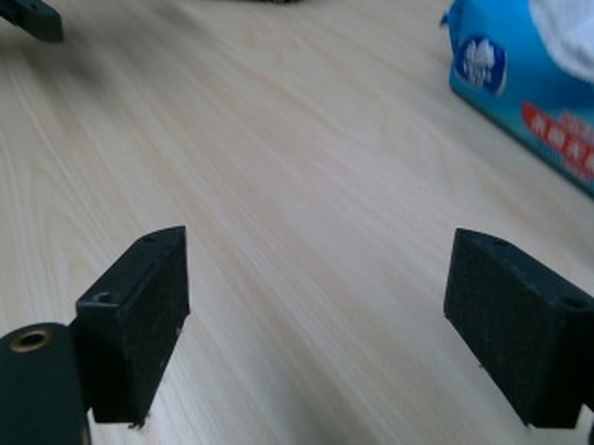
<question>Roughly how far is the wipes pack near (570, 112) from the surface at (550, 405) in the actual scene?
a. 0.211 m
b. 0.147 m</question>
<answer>b. 0.147 m</answer>
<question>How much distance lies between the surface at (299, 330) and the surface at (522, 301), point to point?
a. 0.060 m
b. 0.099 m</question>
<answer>b. 0.099 m</answer>
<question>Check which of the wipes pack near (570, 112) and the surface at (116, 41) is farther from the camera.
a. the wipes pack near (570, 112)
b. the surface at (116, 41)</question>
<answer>b. the surface at (116, 41)</answer>
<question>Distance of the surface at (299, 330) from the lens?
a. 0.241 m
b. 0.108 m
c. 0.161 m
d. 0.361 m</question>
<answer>c. 0.161 m</answer>
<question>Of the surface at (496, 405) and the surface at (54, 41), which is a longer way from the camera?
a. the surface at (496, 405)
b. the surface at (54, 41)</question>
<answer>b. the surface at (54, 41)</answer>
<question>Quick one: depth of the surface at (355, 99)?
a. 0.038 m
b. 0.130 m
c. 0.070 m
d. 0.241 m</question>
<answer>d. 0.241 m</answer>
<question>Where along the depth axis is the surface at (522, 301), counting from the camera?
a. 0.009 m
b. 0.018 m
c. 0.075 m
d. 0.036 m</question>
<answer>c. 0.075 m</answer>
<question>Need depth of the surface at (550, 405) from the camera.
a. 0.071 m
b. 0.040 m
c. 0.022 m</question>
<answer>a. 0.071 m</answer>
